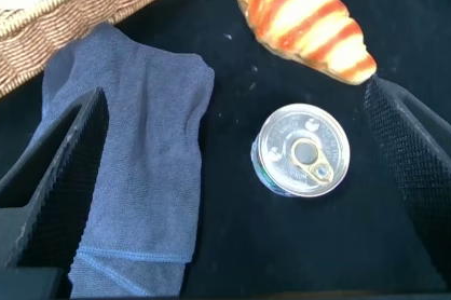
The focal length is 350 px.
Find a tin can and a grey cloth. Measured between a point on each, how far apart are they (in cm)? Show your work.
Tin can: at (299, 151), depth: about 24.6 cm
Grey cloth: at (134, 253), depth: about 23.5 cm
Offset in the image plane: about 13.3 cm
Depth offset = 24.6 - 23.5 = 1.1 cm
Distance = sqrt(offset in the image plane^2 + depth offset^2) = sqrt(13.3^2 + 1.1^2) = 13.3 cm
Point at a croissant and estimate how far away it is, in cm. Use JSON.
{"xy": [304, 27], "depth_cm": 28.1}
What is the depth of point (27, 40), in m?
0.244
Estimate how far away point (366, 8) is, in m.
0.335
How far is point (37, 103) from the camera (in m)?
0.274
